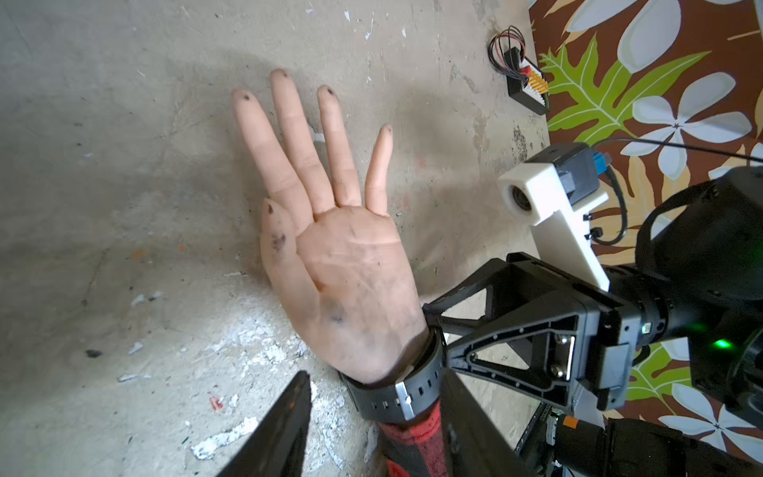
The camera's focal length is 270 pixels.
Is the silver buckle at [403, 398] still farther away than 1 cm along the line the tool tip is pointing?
Yes
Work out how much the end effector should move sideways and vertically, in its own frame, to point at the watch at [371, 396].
0.004 m left; 0.058 m down
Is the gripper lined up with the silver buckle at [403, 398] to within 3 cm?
No
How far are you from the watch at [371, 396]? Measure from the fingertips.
About 0.068 m
